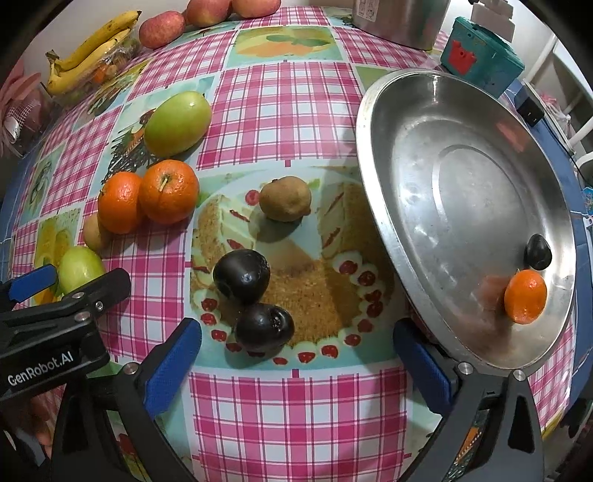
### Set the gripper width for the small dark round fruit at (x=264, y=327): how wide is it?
2.7 centimetres

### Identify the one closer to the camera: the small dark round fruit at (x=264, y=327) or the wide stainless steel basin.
the small dark round fruit

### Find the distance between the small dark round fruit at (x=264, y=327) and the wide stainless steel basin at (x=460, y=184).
15.9 centimetres

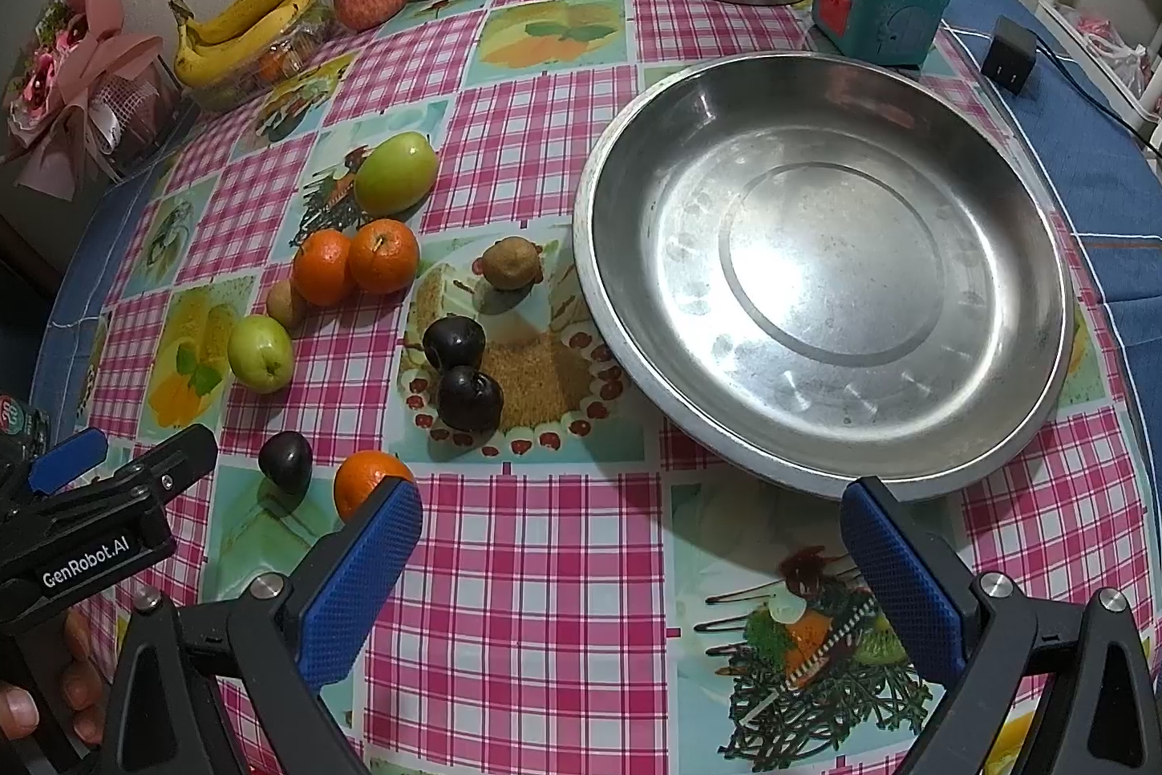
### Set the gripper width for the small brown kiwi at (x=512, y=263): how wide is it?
2.6 centimetres

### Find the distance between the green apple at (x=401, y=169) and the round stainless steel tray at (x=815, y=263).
21.3 centimetres

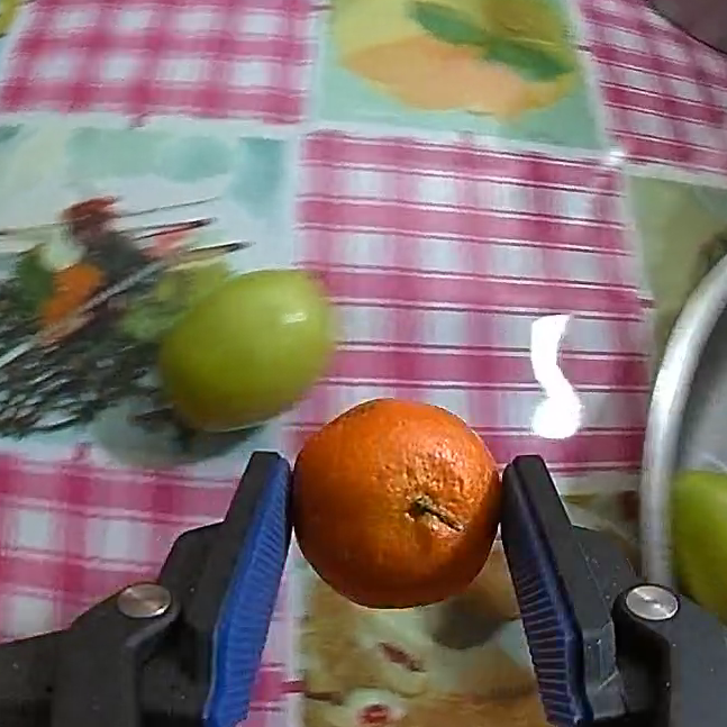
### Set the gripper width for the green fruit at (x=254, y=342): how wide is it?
5.1 centimetres

